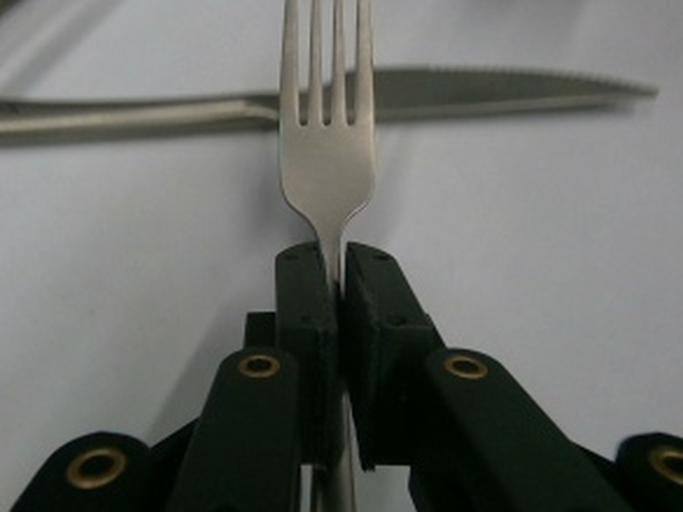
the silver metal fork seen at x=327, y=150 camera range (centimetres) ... 11.4
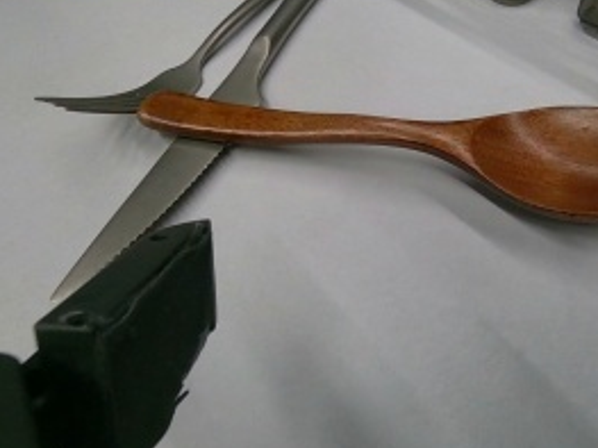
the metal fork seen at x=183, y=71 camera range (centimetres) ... 21.5
